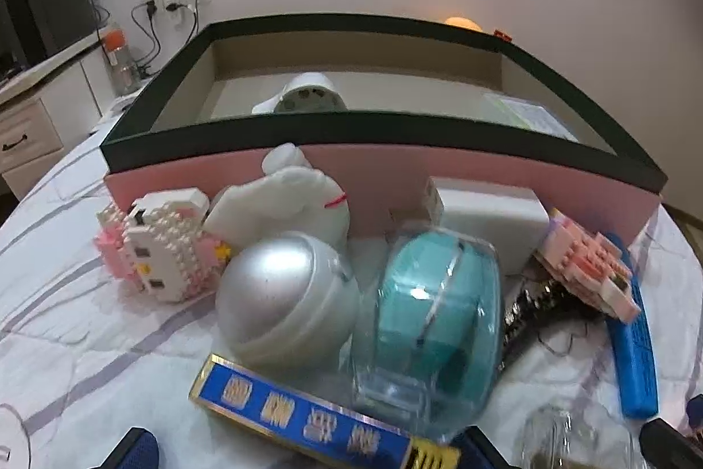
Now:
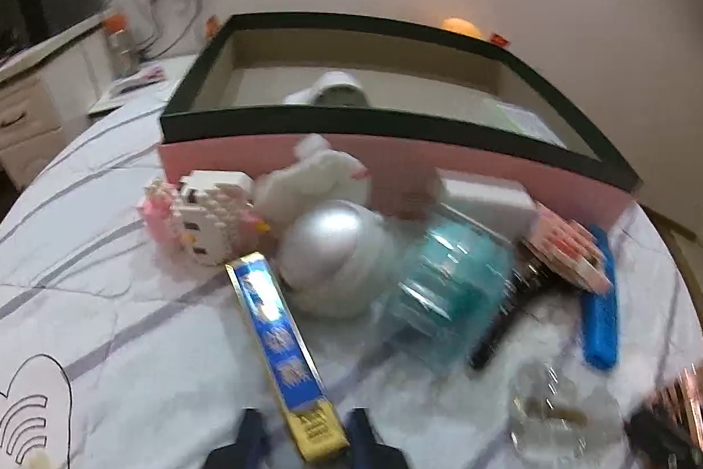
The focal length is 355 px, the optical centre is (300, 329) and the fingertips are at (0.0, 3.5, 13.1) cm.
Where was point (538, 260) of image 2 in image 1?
[554, 280]
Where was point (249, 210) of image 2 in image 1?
[203, 232]
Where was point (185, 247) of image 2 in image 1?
[143, 282]
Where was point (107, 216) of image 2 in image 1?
[74, 249]
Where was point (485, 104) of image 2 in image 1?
[486, 99]
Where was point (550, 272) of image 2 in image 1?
[568, 294]
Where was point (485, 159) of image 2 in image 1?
[487, 163]
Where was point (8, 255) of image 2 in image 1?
out of view
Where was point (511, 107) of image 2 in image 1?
[516, 101]
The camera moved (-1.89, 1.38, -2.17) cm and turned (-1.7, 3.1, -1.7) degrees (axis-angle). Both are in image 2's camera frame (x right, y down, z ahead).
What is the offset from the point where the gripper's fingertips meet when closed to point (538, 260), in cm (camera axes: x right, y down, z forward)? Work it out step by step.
Same point in image 1: (554, 280)
Lens distortion: too large to triangulate
Depth ≈ 14.8 cm
Right of the camera ≈ 12.1 cm
Down from the camera ≈ -3.5 cm
Offset = (right, down, depth) − fingertips = (12.1, -3.5, 14.8) − (0.0, 3.5, 13.1) = (12.1, -7.0, 1.7) cm
If I closed now, would that point be between the fingertips? no
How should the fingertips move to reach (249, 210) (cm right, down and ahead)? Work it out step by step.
Same point in image 1: (203, 232)
Lens distortion: small
With the camera's turn undone = (203, 232) rotated by (1.7, -3.1, 1.7) degrees = (184, 216)
Parallax in x = 184 − 249 = -65 px
Pixels from centre = 184 − 300 = -116 px
Depth = (focal length × move right − pixels from centre × move ahead) ÷ parallax = (355 × (-1.89) − (-116) × (-2.17)) ÷ (-65) = (-670.95 − 251.72) ÷ (-65) = -922.67 ÷ (-65) = 14.2 cm
Right of the camera ≈ -2.1 cm
Down from the camera ≈ -5.0 cm
Offset = (right, down, depth) − fingertips = (-2.1, -5.0, 14.2) − (0.0, 3.5, 13.1) = (-2.1, -8.5, 1.1) cm
If I closed now, would that point be between the fingertips? no
